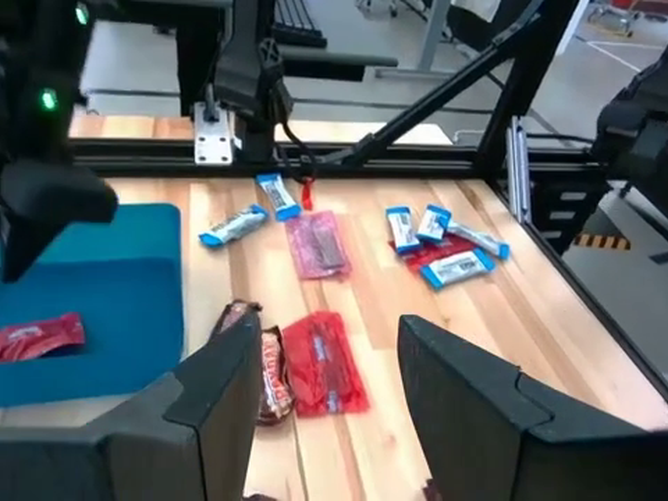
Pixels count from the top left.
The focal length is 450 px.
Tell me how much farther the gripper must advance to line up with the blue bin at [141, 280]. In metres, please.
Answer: Close to 0.337 m.
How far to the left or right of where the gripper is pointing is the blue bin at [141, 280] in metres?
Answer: Roughly 0.168 m to the left for the blue bin at [141, 280].
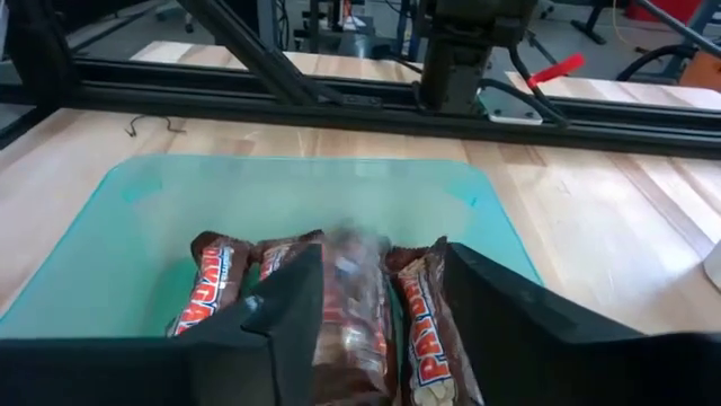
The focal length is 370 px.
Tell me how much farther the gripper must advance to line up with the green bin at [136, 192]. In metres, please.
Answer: Close to 0.072 m.
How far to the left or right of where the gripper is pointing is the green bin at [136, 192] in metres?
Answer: Roughly 0.119 m to the left for the green bin at [136, 192].
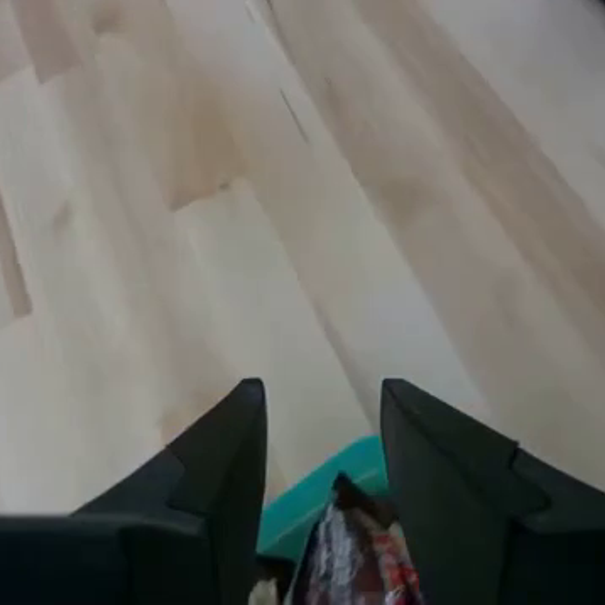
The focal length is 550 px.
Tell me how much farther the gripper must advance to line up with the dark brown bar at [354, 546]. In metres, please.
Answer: Close to 0.055 m.
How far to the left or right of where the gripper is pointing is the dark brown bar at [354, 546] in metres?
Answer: Roughly 0.017 m to the right for the dark brown bar at [354, 546].
